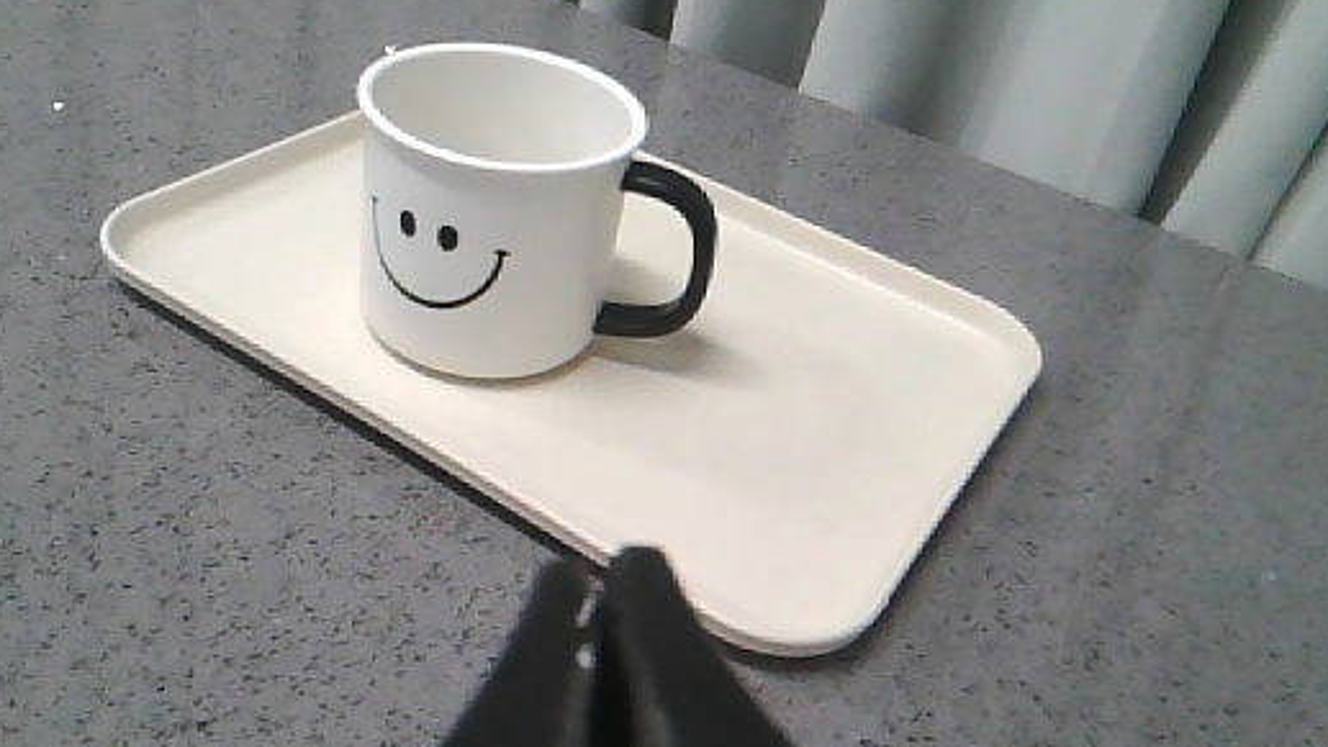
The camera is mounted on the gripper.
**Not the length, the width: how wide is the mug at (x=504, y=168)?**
about 11.2 cm

